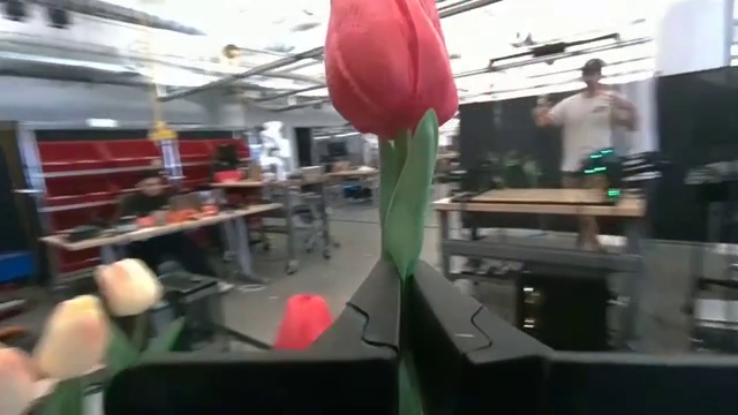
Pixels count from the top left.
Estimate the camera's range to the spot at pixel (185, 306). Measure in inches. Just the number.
82.4
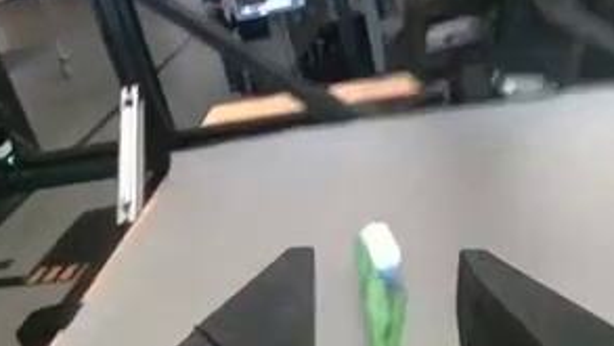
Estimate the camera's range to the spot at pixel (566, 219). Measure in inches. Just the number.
20.2
